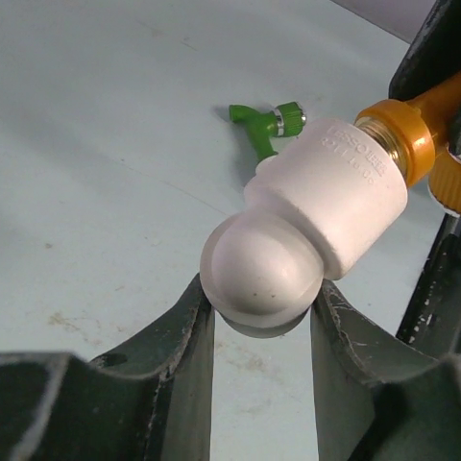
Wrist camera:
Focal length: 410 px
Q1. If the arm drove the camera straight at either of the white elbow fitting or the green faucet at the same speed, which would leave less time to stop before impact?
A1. the white elbow fitting

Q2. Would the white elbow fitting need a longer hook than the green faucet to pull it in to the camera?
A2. no

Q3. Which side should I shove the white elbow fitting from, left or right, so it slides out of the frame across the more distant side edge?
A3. right

